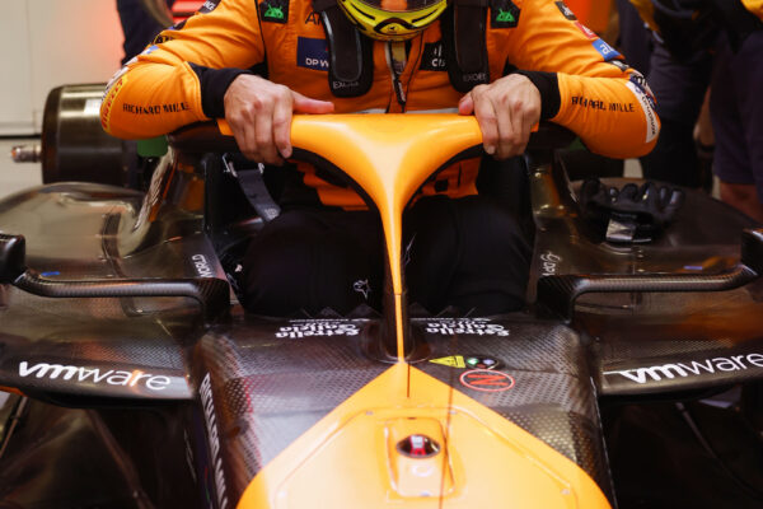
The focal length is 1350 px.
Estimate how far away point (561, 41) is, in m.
2.190
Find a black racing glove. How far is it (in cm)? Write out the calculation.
Position in the image: (630, 209)
Edge pixels: (580, 206), (677, 210)
Span in the image = √((677 − 580)² + (210 − 206)²) = 97 px
Real span ≈ 17.0 cm
Depth = focal length × real span ÷ span in the image = 1350 × 17.0 ÷ 97 = 236.6 cm
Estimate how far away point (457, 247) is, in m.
1.986
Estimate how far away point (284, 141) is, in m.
1.884
